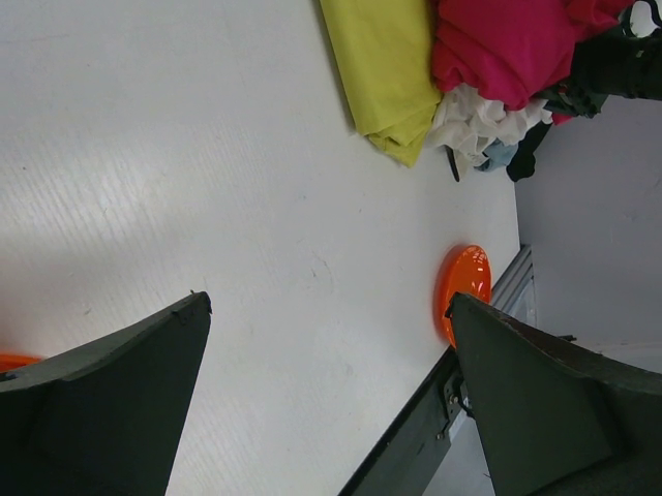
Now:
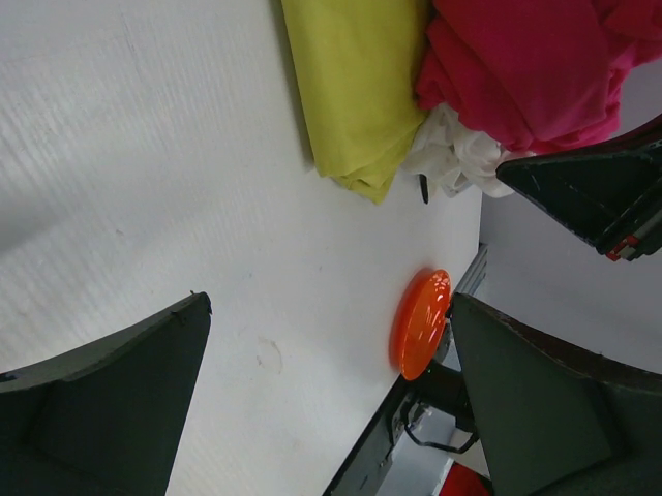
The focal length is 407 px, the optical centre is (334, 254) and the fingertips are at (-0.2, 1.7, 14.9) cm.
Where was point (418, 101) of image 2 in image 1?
[435, 83]
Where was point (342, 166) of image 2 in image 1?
[375, 125]
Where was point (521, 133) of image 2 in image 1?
[521, 94]
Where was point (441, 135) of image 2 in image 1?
[456, 111]
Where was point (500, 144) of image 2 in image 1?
[505, 108]
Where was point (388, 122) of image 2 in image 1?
[408, 97]
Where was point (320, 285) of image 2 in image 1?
[362, 226]
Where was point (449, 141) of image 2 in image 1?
[463, 115]
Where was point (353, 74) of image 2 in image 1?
[377, 58]
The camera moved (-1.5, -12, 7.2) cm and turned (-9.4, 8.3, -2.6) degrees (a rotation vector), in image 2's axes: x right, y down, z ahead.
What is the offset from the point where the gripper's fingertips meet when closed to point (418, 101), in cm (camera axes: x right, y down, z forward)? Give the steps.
Same point in image 1: (435, 83)
Lens distortion: small
Without the rotation = (435, 83) rotated by (9.4, -8.3, 2.6) degrees = (390, 8)
Shift in y = 8 − 101 = -93 px
Pixels from centre = 8 − 254 = -246 px
Depth = (focal length × move down − pixels from centre × move ahead) ÷ shift = (407 × (-12) − (-246) × 7.2) ÷ (-93) = (-4884 − (-1771.2)) ÷ (-93) = -3112.8 ÷ (-93) = 33.5 cm
Right of the camera = (x − centre x) × depth ÷ focal length = (418 − 334) × 33.5 ÷ 407 = 6.9 cm
Down from the camera = (y − centre y) × depth ÷ focal length = (101 − 254) × 33.5 ÷ 407 = -12.6 cm
From the fingertips = (right, down, depth) − fingertips = (6.9, -12.6, 33.5) − (-0.2, 1.7, 14.9) = (7.1, -14.3, 18.6) cm
Would closing now pinch that exact spot? no
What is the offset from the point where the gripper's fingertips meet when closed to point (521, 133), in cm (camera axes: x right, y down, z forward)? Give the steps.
Same point in image 1: (521, 94)
Lens distortion: small
Without the rotation = (521, 94) rotated by (9.4, -8.3, 2.6) degrees = (474, 31)
Shift in y = 31 − 133 = -102 px
Pixels from centre = 31 − 254 = -223 px
Depth = (focal length × move down − pixels from centre × move ahead) ÷ shift = (407 × (-12) − (-223) × 7.2) ÷ (-102) = (-4884 − (-1605.6)) ÷ (-102) = -3278.4 ÷ (-102) = 32.1 cm
Right of the camera ≈ 14.9 cm
Down from the camera ≈ -9.6 cm
From the fingertips = (right, down, depth) − fingertips = (14.9, -9.6, 32.1) − (-0.2, 1.7, 14.9) = (15.1, -11.3, 17.2) cm
Would closing now pinch that exact spot? no
